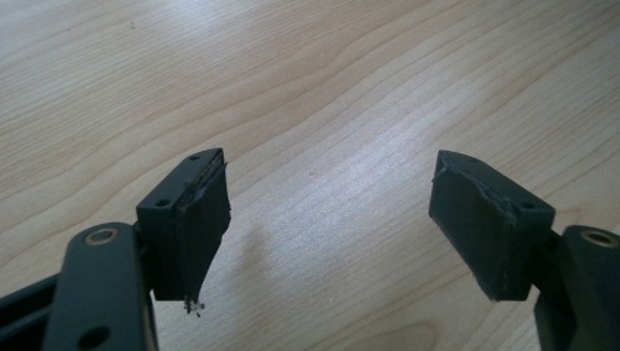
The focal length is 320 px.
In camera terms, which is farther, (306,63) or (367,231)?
(306,63)

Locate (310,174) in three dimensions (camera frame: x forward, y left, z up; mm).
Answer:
(141, 0, 0)

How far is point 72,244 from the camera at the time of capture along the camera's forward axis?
0.07 m

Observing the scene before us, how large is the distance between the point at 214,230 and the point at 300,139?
6.8 centimetres

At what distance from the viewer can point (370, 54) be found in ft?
0.56

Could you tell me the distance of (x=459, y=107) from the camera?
6.10 inches

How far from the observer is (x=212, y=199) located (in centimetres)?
9.3

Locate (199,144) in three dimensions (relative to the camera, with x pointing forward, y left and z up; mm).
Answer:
(149, 52, 15)

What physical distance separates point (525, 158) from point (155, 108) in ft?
0.58

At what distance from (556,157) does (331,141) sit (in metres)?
0.10

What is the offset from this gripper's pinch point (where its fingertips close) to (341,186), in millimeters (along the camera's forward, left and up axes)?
(31, -9, -9)

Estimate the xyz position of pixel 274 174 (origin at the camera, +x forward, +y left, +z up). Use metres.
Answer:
(0.142, 0.016, 0.000)

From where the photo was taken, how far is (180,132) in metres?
0.15

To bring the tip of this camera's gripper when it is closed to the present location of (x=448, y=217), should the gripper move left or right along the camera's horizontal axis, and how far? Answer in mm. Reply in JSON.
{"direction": "right", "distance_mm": 38}

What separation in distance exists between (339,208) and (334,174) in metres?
0.02

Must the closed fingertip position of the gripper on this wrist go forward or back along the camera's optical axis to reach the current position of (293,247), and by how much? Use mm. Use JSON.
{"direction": "forward", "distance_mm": 21}

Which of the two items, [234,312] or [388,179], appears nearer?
[234,312]

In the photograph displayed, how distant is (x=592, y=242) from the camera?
6.5 centimetres

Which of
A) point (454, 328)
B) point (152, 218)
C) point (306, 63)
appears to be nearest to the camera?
point (152, 218)

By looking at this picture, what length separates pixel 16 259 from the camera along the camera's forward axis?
5.04 inches

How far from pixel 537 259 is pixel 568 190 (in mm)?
91

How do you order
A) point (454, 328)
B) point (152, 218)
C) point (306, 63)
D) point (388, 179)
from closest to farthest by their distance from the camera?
point (152, 218)
point (454, 328)
point (388, 179)
point (306, 63)

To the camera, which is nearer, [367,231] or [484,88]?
[367,231]

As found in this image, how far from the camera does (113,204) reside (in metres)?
0.14

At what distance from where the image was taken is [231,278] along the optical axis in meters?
0.12

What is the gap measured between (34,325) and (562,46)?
0.784 feet

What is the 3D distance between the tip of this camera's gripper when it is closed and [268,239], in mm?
44
